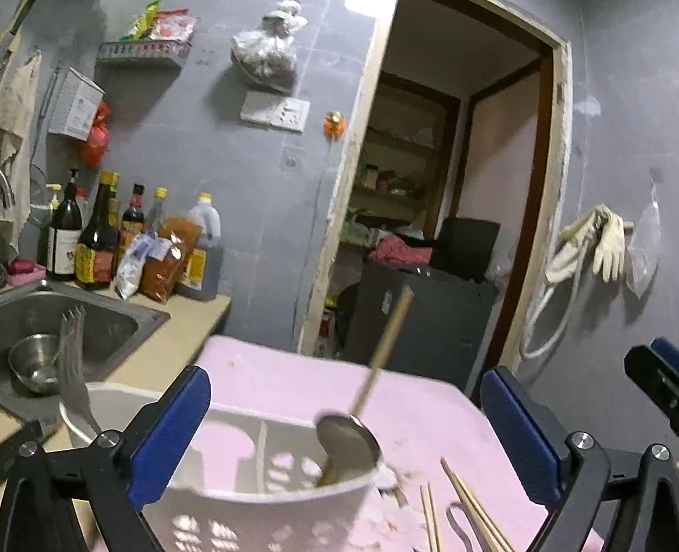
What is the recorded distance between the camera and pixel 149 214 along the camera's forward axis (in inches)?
29.31

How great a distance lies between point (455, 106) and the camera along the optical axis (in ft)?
6.548

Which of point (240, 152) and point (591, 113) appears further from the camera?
point (591, 113)

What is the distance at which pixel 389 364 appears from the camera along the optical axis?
133.0cm

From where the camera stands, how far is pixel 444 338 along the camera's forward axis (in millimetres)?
1359

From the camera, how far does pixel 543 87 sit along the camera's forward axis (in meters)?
0.956

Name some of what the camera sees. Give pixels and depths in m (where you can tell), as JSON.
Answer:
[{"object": "metal spoon", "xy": [346, 445], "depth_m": 0.162}, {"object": "white slotted utensil basket", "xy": [255, 531], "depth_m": 0.126}, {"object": "open doorway", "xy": [454, 193], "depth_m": 2.020}, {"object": "small metal bowl", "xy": [32, 354]}, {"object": "steel sink", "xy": [109, 329], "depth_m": 0.542}, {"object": "fork", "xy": [75, 365]}]

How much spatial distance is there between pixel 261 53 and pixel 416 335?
1147 millimetres

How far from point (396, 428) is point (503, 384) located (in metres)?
0.363

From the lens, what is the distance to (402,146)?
82.29 inches

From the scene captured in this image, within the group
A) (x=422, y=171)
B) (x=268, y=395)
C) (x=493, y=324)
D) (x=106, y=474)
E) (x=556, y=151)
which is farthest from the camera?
(x=422, y=171)

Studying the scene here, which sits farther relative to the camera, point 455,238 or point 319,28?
point 455,238

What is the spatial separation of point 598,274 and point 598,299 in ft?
0.262

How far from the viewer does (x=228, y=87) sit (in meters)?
0.734

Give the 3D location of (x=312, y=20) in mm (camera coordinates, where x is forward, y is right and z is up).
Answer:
(726, -77, 723)

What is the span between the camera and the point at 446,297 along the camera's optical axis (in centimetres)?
132.2

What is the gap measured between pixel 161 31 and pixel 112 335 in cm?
76.2

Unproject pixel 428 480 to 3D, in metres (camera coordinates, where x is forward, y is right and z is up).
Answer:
(0.314, 0.101, -0.232)
